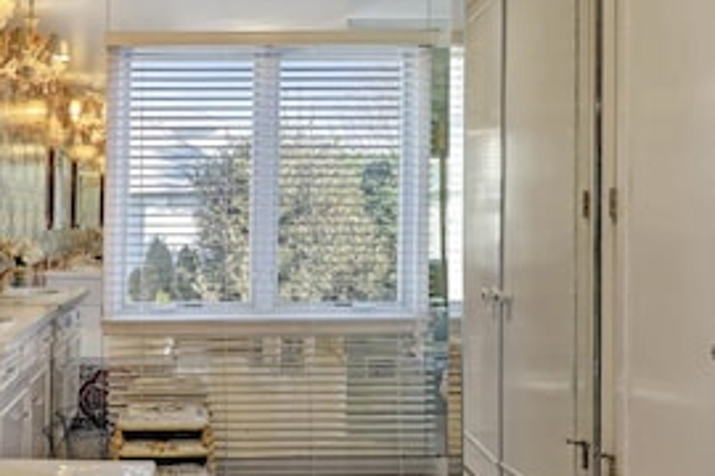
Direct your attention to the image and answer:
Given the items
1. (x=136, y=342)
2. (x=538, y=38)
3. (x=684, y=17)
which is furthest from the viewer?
(x=136, y=342)

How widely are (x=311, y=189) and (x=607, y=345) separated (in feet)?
5.33

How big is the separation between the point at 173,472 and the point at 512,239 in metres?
1.70

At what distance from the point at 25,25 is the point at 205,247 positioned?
1361 mm

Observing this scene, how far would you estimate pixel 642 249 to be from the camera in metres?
2.61

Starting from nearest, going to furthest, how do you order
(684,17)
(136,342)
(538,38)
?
(684,17) → (538,38) → (136,342)

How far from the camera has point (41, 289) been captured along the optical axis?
3911 millimetres

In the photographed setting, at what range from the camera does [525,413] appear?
10.0ft

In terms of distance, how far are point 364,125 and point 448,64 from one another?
0.98 m

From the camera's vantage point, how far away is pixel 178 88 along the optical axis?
3.73 meters

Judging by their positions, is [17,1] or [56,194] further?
[56,194]

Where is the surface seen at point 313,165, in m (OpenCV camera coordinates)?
(-0.24, -0.36, 3.88)

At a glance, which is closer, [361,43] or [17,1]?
[17,1]

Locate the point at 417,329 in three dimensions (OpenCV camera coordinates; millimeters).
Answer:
(256, 447, 3917)

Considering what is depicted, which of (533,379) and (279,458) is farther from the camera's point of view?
(279,458)

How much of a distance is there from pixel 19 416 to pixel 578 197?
215 cm

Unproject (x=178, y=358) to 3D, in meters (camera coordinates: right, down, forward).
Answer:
(-0.87, 0.58, 3.63)

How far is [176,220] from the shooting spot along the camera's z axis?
373 cm

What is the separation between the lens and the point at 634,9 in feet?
8.72

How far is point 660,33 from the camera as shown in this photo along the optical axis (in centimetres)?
253

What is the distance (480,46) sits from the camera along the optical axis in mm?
2992

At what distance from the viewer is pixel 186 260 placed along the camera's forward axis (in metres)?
3.73

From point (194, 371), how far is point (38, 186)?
139 centimetres
